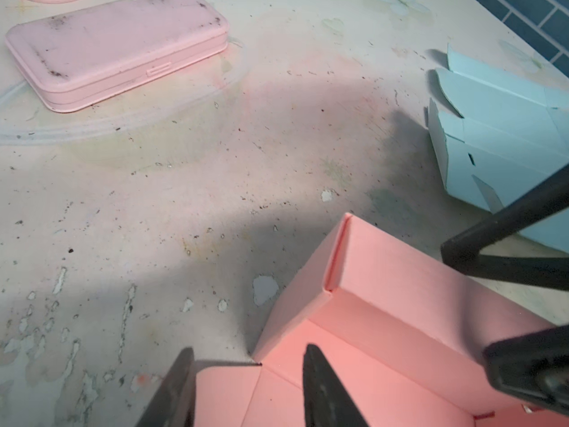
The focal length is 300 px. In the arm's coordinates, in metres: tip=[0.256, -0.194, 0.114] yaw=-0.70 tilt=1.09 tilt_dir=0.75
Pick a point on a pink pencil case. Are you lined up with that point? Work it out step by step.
Pink pencil case: at (86, 54)
Going straight down, the gripper lands at: (203, 387)
Error right in the image ≈ -0.123 m
Error up in the image ≈ 0.230 m
Image right, in the arm's axes = (cos(yaw), sin(yaw)) = (cos(-0.70), sin(-0.70)) = (0.765, -0.644)
Image up, in the arm's axes = (-sin(yaw), cos(yaw)) = (0.644, 0.765)
Move = error right × image right + error up × image up = -0.123 × (0.765, -0.644) + 0.230 × (0.644, 0.765) = (0.054, 0.255) m
Target = tip + move = (0.256, -0.194) + (0.054, 0.255) = (0.310, 0.061) m
Distance to move = √(0.054² + 0.255²) = 0.261 m
Lined up (within 0.02 m)? 0.261 ≥ 0.02, so no
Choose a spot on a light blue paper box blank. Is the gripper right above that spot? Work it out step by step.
Light blue paper box blank: at (514, 138)
Going straight down, the gripper lands at: (203, 387)
Error right in the image ≈ 0.367 m
Error up in the image ≈ 0.245 m
Image right, in the arm's axes = (cos(yaw), sin(yaw)) = (cos(-0.70), sin(-0.70)) = (0.765, -0.644)
Image up, in the arm's axes = (-sin(yaw), cos(yaw)) = (0.644, 0.765)
Move = error right × image right + error up × image up = 0.367 × (0.765, -0.644) + 0.245 × (0.644, 0.765) = (0.439, -0.049) m
Target = tip + move = (0.256, -0.194) + (0.439, -0.049) = (0.695, -0.243) m
Distance to move = √(0.439² + (-0.049)²) = 0.442 m
Lined up (within 0.02 m)? 0.442 ≥ 0.02, so no
